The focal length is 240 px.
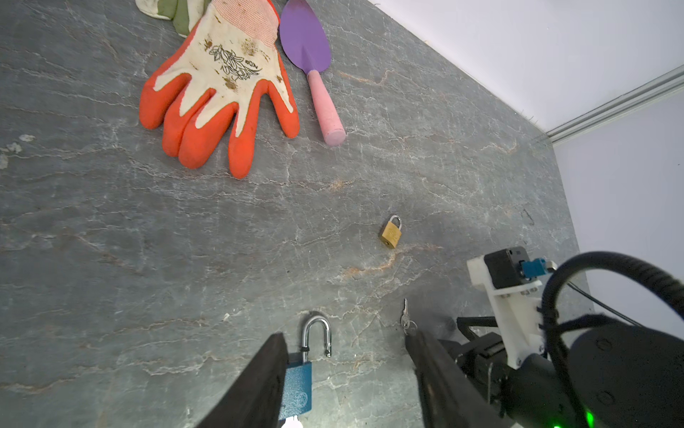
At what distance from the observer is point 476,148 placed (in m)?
0.488

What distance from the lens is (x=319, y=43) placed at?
33.7 centimetres

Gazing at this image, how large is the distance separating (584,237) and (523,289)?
0.618 metres

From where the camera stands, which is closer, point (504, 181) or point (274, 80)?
point (274, 80)

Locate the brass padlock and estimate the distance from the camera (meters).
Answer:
[390,231], 0.309 meters

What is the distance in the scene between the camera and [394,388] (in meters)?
0.265

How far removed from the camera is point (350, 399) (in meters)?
0.240

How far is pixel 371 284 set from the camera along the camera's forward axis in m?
0.286

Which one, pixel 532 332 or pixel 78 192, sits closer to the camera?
pixel 78 192

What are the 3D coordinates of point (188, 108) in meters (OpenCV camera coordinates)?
(-0.141, -0.085, 0.214)

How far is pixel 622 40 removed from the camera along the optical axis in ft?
1.681

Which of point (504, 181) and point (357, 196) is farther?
point (504, 181)

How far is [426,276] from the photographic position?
0.331 metres

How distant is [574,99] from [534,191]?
1.014ft

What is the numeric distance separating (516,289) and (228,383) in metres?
0.255

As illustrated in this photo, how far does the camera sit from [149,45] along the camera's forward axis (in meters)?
0.236

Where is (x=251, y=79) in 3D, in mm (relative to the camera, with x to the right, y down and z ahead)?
(-102, -132, 258)

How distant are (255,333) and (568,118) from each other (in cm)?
96.0
